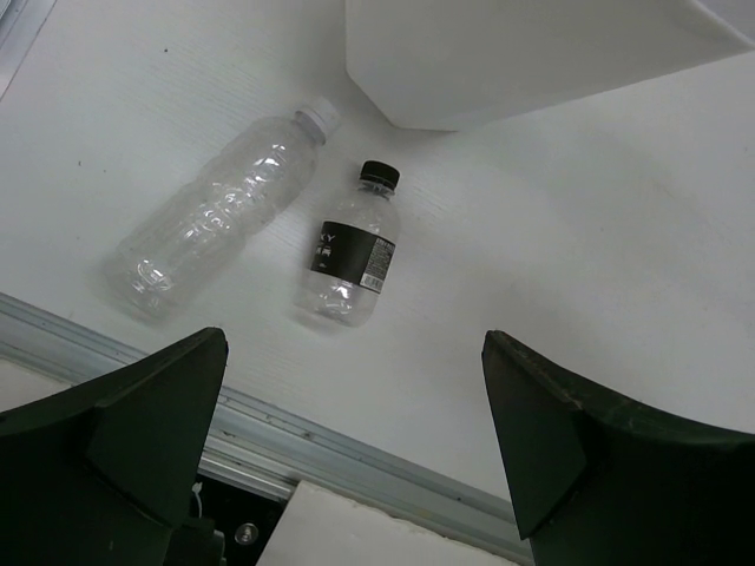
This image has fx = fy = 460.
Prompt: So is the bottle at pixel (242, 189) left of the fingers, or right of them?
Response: left

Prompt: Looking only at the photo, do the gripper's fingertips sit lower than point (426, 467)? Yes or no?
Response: no

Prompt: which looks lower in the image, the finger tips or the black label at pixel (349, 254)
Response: the finger tips

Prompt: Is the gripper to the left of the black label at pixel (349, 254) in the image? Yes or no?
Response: no

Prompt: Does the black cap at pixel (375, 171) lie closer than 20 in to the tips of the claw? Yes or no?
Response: yes

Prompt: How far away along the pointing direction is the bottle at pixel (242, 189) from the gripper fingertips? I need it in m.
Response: roughly 0.200 m

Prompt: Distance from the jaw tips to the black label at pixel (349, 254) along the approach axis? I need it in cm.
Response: roughly 16.5 cm

